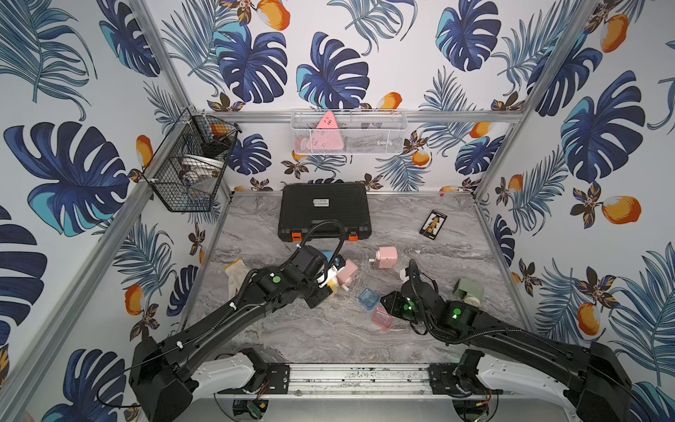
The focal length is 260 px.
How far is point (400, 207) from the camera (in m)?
1.199
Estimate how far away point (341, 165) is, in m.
1.164
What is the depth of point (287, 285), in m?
0.528
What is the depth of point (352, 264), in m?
0.951
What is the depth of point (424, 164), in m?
1.151
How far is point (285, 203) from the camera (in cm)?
110.6
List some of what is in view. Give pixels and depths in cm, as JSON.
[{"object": "pink pencil sharpener", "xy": [387, 257], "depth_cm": 93.8}, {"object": "black plastic tool case", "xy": [341, 209], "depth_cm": 107.8}]
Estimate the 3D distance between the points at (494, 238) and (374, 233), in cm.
53.7
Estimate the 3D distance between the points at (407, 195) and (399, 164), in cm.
17.9
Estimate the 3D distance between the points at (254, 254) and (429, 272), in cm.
67.6
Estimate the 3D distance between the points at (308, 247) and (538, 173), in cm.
83.4
